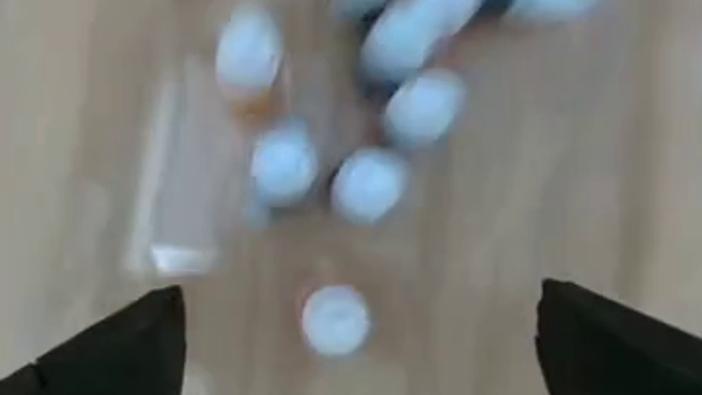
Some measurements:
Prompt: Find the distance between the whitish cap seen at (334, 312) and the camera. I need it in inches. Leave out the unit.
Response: 6.5

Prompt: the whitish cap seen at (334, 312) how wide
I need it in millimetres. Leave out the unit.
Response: 18

